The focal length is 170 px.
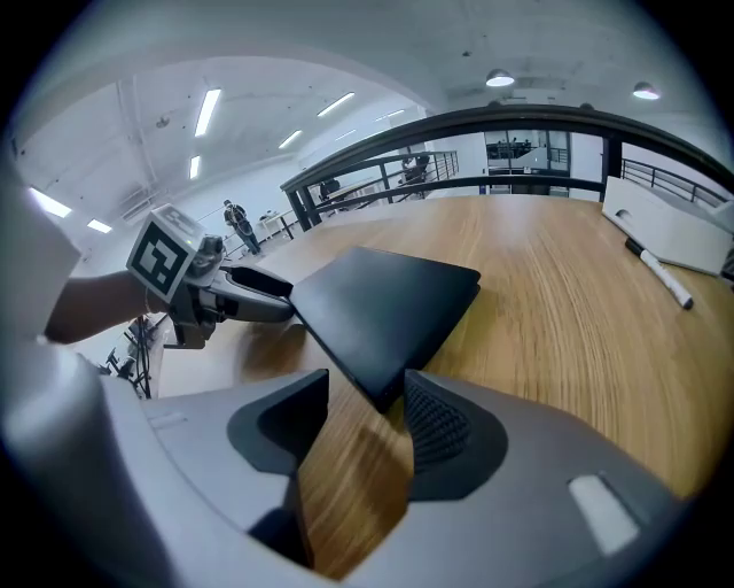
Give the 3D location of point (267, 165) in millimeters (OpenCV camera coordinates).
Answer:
(-3368, -4094, 4700)

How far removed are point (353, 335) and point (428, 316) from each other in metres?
0.064

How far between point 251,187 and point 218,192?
1076mm

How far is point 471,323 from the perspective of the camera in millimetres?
133

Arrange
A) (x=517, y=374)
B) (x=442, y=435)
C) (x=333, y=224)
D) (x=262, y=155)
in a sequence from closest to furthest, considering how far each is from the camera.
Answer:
(x=442, y=435), (x=517, y=374), (x=333, y=224), (x=262, y=155)

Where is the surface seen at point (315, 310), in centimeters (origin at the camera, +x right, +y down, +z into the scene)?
(-5.6, 2.6, 18.4)

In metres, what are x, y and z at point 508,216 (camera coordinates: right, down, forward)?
(0.277, -0.138, 0.270)

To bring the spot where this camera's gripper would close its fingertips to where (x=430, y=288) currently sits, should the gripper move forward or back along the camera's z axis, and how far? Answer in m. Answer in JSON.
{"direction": "forward", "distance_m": 0.038}

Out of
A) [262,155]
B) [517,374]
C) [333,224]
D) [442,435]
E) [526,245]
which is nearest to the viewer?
[442,435]

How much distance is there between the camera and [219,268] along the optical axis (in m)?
0.185

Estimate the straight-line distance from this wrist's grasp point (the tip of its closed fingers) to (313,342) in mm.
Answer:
81

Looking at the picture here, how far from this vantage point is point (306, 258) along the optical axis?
1.294 ft

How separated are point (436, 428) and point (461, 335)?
8.0cm

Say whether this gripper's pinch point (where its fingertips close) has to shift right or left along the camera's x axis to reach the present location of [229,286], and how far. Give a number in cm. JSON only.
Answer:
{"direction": "left", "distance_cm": 14.3}

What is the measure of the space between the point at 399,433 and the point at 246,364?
18.4 centimetres

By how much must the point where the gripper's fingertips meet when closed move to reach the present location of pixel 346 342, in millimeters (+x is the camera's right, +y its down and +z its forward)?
(-9, -7, 30)

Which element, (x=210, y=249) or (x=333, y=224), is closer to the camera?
(x=210, y=249)

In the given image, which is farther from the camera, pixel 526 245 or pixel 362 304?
pixel 526 245

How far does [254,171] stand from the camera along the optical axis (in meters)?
4.424

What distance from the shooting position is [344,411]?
0.352ft

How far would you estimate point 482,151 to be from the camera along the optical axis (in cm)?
462.9

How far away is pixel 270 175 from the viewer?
4865 millimetres

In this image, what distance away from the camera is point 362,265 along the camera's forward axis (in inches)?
8.74

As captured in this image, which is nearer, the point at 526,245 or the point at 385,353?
the point at 385,353

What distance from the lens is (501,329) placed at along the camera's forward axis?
119 mm

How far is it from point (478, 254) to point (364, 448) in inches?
9.54

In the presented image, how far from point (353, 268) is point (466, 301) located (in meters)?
0.141
